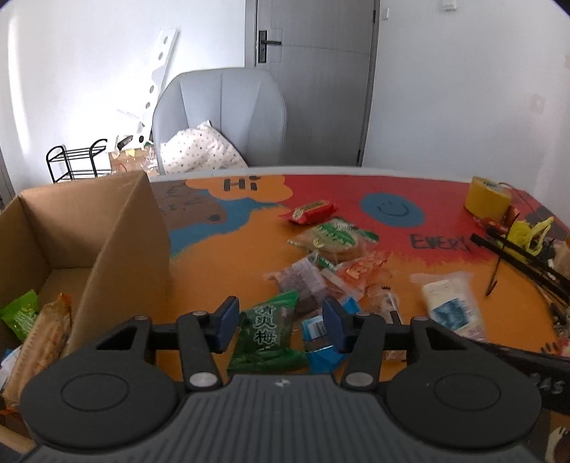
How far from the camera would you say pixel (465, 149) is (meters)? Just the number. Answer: 0.830
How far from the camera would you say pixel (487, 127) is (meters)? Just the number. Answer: 0.681
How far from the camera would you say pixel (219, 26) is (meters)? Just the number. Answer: 1.311
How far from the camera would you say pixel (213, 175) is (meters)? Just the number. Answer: 0.418
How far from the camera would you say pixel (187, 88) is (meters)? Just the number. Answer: 0.816
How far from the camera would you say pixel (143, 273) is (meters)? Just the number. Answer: 0.156
